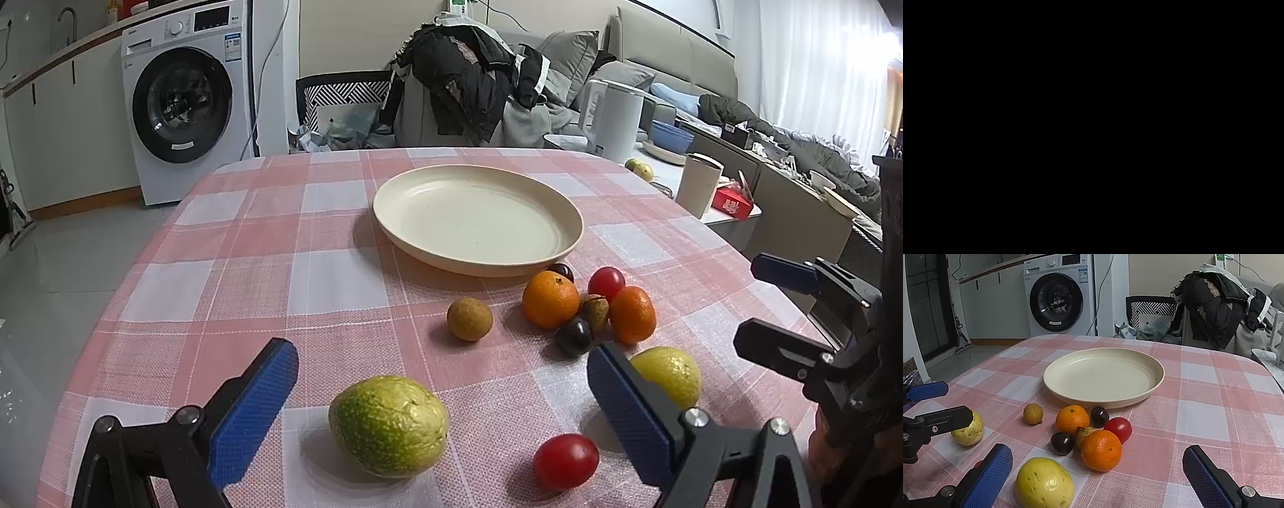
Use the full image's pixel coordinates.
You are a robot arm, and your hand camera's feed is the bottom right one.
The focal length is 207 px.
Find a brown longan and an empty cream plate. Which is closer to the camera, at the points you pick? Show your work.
Brown longan: pixel (1032, 414), depth: about 26.7 cm
Empty cream plate: pixel (1103, 376), depth: about 38.4 cm
Compare the depths: 26.7 < 38.4
Closer: brown longan
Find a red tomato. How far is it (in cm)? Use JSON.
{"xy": [1119, 428], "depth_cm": 22.7}
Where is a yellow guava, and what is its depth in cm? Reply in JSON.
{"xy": [1044, 486], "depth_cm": 14.5}
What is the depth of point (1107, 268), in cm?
141.1
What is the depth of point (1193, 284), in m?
0.986
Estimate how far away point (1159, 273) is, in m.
1.667
